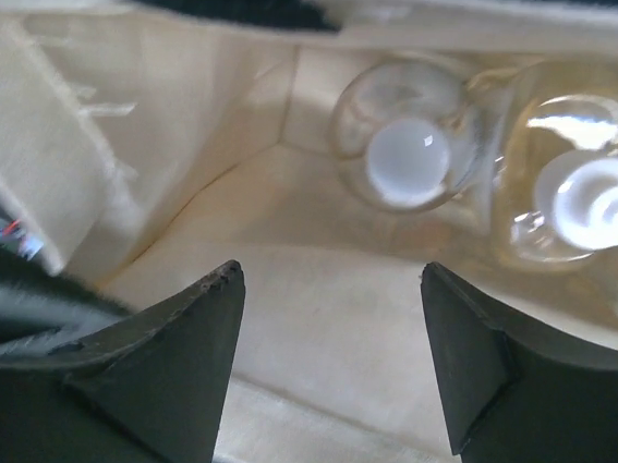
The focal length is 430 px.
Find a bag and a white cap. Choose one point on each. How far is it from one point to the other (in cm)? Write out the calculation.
Bag: at (157, 145), depth: about 16.6 cm
White cap: at (598, 202), depth: about 12.8 cm
Gap across the image: about 15.2 cm
Depth gap = 16.6 - 12.8 = 3.8 cm
Distance = sqrt(gap across the image^2 + depth gap^2) = sqrt(15.2^2 + 3.8^2) = 15.7 cm
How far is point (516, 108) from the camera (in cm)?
16.9
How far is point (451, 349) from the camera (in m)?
0.115
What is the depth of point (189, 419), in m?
0.095
